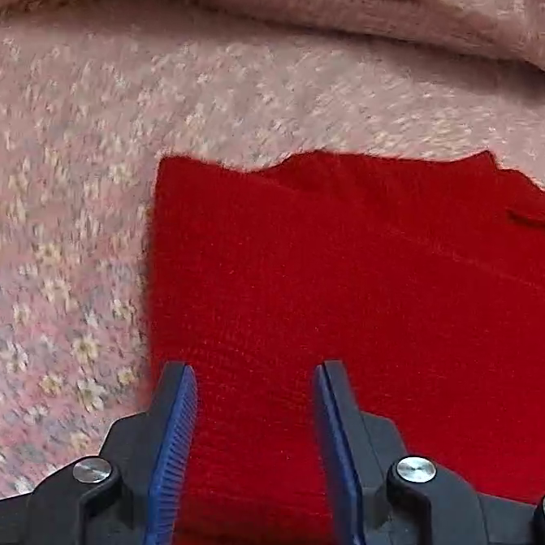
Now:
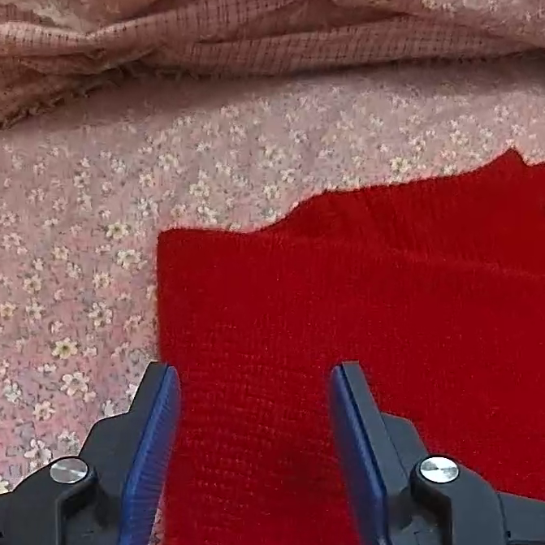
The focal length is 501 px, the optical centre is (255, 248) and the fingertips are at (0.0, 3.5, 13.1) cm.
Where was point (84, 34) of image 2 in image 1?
out of view
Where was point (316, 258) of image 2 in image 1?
[304, 212]
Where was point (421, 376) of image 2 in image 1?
[390, 339]
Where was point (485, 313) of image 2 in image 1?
[448, 294]
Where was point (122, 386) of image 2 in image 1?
[107, 299]
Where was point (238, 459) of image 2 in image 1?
[215, 382]
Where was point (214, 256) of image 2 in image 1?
[210, 191]
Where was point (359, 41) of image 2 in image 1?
[368, 13]
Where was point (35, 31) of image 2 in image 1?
out of view
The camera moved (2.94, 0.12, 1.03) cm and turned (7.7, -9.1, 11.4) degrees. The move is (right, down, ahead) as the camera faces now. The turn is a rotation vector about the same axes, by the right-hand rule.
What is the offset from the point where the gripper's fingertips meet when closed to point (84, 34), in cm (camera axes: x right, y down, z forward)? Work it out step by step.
In image 1: out of view, so can't triangulate
Depth ~ 28.2 cm
Right of the camera ~ -10.9 cm
Down from the camera ~ -13.5 cm
From the fingertips = (right, down, depth) - fingertips = (-10.9, -13.5, 28.2) - (0.0, 3.5, 13.1) = (-10.9, -17.0, 15.1) cm
Would closing now pinch that exact spot? no
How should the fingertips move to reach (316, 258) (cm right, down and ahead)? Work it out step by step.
In image 1: (304, 212)
Lens distortion: small
With the camera's turn undone = (304, 212) rotated by (-7.7, 9.1, -11.4) degrees = (384, 262)
Parallax in x = 384 - 316 = 68 px
Pixels from centre = 384 - 255 = 129 px
Depth = (focal length * move right - pixels from centre * move ahead) / parallax = (501 * 2.94 - 129 * 1.03) / 68 = (1472.94 - 132.87) / 68 = 1340.07 / 68 = 19.7 cm
Right of the camera = (x - centre x) * depth / focal length = (316 - 255) * 19.7 / 501 = 2.4 cm
Down from the camera = (y - centre y) * depth / focal length = (258 - 248) * 19.7 / 501 = 0.4 cm
From the fingertips = (right, down, depth) - fingertips = (2.4, 0.4, 19.7) - (0.0, 3.5, 13.1) = (2.4, -3.1, 6.6) cm
Would closing now pinch that exact spot? no
